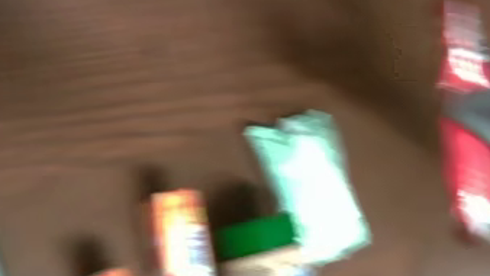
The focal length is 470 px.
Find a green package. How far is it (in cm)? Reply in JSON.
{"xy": [297, 145], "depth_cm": 42.6}
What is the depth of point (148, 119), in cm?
39.7
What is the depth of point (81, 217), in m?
0.353
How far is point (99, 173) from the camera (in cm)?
36.7
